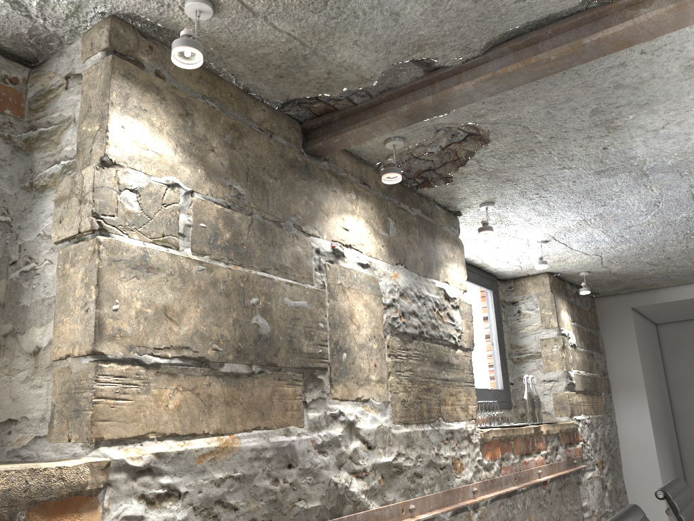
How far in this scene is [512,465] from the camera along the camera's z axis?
3.06 metres

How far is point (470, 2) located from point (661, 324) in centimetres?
589

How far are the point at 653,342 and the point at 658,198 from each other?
357cm

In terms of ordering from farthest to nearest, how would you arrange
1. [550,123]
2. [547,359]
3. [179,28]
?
[547,359] → [550,123] → [179,28]

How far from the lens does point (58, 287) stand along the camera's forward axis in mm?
1403

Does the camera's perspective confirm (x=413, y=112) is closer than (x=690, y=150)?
Yes

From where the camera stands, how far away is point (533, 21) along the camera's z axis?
5.40 ft

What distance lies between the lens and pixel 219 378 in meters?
1.57

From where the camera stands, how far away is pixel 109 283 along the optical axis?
1345 millimetres

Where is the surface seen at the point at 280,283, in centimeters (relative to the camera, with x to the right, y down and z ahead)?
(-20, 7, 184)

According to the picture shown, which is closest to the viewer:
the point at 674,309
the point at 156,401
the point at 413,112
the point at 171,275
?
the point at 156,401

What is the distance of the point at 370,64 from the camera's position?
179cm

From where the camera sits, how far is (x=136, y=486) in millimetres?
1301

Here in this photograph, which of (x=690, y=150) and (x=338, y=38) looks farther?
(x=690, y=150)

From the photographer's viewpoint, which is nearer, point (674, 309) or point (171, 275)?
point (171, 275)

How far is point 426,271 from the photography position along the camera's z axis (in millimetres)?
2710

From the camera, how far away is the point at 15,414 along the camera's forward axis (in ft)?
4.60

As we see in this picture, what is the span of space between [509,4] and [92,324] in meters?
1.29

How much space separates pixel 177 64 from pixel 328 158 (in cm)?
82

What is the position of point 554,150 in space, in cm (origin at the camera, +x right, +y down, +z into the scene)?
(84, -44, 244)

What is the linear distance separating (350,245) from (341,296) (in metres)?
0.22

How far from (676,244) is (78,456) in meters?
3.81

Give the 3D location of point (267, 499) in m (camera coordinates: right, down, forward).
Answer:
(-0.21, 0.64, 1.61)
